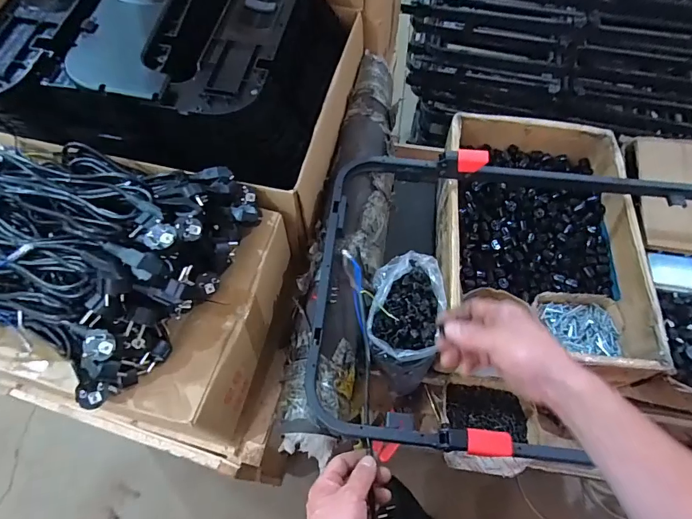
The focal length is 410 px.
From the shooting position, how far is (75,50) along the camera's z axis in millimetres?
645

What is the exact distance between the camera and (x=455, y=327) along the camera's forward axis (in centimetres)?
48.6

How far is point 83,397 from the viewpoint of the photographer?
50.0cm

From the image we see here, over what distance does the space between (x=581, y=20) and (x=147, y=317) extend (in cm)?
144.3

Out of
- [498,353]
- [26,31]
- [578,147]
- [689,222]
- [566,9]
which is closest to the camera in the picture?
[498,353]

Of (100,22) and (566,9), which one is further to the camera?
(566,9)

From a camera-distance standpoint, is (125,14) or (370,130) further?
(370,130)

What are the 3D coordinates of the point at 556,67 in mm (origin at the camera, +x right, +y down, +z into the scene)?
(727, -661, 1422)

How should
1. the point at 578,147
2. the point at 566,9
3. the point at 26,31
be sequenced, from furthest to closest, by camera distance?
the point at 566,9 > the point at 578,147 > the point at 26,31

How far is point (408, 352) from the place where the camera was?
25.39 inches

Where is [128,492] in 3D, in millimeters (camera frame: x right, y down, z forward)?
(-679, 730, 1294)

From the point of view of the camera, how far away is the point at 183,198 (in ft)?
1.878

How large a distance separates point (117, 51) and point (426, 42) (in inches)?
42.74

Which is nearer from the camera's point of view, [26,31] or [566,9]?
[26,31]

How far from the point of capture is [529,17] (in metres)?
1.319

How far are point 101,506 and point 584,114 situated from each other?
2.013 metres

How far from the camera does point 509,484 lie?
4.211ft

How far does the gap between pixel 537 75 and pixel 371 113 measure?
3.006 feet

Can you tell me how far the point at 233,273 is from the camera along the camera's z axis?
632 mm

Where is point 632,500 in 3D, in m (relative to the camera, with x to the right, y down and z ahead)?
(0.263, 0.221, 0.377)

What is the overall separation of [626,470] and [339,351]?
1.228 ft

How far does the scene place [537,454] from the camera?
520mm

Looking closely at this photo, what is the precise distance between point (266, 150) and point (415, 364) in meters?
0.464
